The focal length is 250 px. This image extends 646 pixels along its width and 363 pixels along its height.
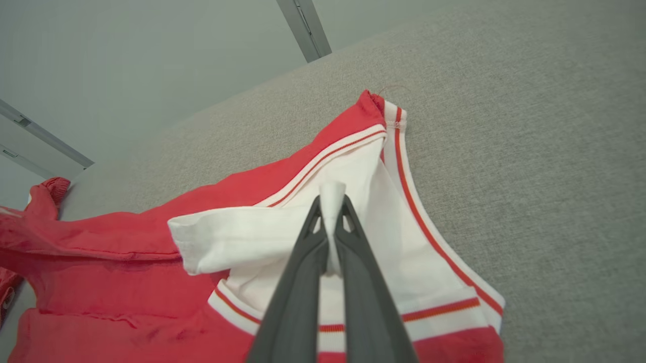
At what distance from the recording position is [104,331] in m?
0.189

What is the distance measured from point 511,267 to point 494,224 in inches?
0.91

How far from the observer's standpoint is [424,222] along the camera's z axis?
0.148 metres

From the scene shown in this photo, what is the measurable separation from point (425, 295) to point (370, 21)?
63.7 centimetres

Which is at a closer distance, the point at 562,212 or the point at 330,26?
the point at 562,212

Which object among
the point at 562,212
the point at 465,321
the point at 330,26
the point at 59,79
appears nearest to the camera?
the point at 465,321

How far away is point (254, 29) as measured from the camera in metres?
0.596

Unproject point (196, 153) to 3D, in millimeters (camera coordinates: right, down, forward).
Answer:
(-159, -34, 311)

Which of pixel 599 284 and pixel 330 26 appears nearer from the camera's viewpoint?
pixel 599 284

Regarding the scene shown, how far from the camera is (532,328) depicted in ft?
0.354

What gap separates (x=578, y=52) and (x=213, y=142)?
0.361 meters

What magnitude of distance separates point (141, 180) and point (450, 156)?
37.4 centimetres

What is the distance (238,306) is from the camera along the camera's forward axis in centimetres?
14.4

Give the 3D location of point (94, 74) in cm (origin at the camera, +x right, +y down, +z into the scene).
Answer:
(-64.9, -30.3, 67.9)

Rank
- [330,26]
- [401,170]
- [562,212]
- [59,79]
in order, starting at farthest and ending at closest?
[59,79] > [330,26] > [401,170] > [562,212]

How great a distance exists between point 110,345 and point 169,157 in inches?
9.09

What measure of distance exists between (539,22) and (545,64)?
6.9 cm

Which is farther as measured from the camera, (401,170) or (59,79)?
(59,79)

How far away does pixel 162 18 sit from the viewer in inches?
22.66

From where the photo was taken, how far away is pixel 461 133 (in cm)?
17.5

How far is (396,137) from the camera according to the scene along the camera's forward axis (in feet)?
0.613

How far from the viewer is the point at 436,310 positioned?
4.27 inches

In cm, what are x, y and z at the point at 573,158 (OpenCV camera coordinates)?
(14.4, -1.3, 13.8)
